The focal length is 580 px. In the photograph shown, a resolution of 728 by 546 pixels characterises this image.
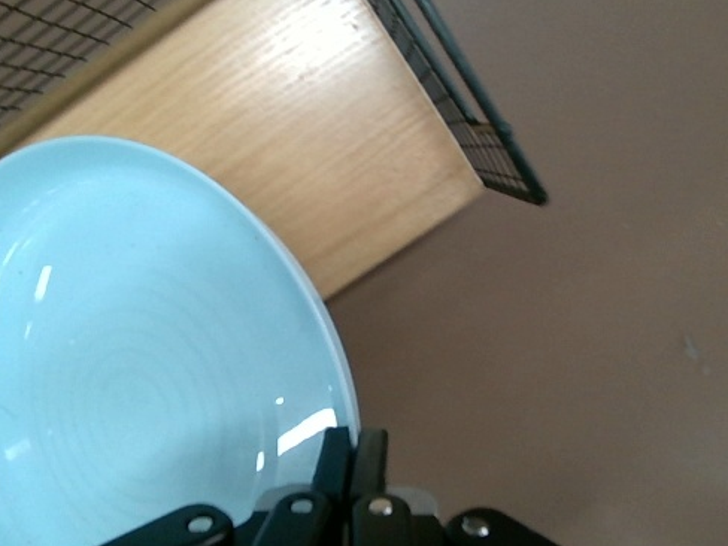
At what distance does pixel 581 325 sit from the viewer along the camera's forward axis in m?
0.462

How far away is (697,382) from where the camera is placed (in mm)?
473

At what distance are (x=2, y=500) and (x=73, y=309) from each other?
0.075m

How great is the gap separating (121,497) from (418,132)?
0.192 m

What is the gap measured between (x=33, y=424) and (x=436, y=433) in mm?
333

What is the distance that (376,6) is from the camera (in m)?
0.261

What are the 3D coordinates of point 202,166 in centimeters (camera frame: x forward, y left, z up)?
(27.4, 7.6, 5.0)

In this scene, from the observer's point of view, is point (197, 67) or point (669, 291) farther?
point (669, 291)

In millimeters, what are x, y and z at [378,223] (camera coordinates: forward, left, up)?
(280, -7, 24)

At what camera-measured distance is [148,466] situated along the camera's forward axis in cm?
20.2

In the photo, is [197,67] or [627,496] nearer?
[197,67]

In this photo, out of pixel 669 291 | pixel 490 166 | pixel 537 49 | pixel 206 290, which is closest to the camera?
pixel 206 290

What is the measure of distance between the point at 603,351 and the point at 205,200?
0.391m

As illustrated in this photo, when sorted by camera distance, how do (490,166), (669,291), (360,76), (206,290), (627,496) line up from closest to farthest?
(206,290) < (490,166) < (360,76) < (669,291) < (627,496)

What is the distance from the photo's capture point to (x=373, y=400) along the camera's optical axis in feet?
1.560

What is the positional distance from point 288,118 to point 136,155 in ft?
0.353

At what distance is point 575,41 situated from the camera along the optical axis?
0.410 meters

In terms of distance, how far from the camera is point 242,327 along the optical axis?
181mm

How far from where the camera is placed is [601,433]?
1.587 ft

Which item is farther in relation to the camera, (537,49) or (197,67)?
(537,49)

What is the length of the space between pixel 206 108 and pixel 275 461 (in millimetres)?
165

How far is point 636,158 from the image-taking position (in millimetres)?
430

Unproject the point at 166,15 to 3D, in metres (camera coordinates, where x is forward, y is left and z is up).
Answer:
(0.261, 0.089, 0.116)
